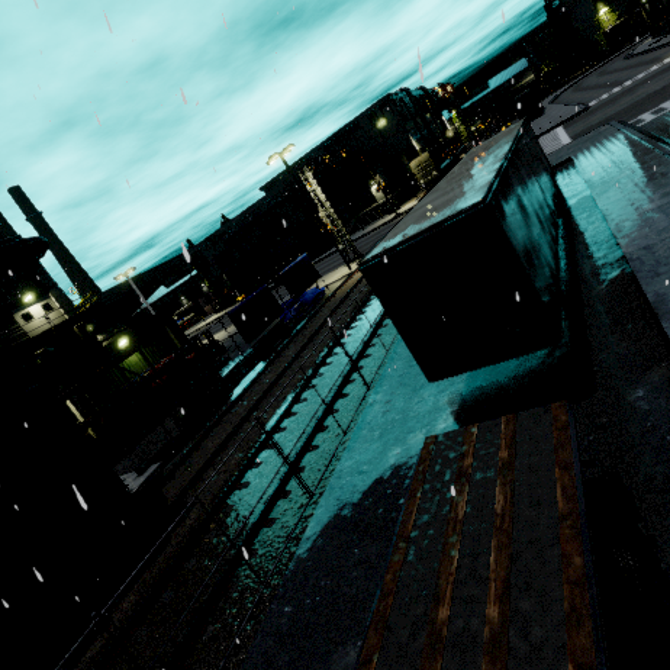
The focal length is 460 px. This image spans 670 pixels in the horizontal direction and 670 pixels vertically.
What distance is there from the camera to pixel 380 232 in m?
48.1

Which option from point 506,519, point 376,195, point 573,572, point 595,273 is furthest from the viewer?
point 376,195

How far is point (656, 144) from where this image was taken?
18.1 m

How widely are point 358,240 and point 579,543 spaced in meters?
51.7

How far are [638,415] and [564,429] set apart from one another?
2767 mm

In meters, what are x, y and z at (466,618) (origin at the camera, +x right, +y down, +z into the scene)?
(1.15, 2.48, 4.26)

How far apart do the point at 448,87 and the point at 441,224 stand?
42.5m

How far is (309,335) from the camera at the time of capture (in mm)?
23057

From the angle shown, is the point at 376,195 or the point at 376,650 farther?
the point at 376,195

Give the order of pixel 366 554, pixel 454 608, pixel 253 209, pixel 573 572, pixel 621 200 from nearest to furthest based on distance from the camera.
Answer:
1. pixel 573 572
2. pixel 454 608
3. pixel 366 554
4. pixel 621 200
5. pixel 253 209

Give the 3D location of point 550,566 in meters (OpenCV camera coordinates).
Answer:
(1.89, 2.01, 4.23)

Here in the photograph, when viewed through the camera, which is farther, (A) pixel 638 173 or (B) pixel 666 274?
(A) pixel 638 173

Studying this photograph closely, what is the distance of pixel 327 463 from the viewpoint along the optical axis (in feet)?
35.7

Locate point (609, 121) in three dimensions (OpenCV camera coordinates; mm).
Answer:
(18135, -14168, 30100)

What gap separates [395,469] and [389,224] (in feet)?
145

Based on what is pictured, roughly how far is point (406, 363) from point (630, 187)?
972cm

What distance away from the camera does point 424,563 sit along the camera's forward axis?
5055mm

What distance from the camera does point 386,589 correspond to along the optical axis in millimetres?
5017

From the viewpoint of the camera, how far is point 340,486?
32.4ft

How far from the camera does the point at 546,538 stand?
4492 millimetres

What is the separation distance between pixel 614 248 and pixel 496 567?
11.8 m

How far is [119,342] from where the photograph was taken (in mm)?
27193

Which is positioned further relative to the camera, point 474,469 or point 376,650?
point 474,469
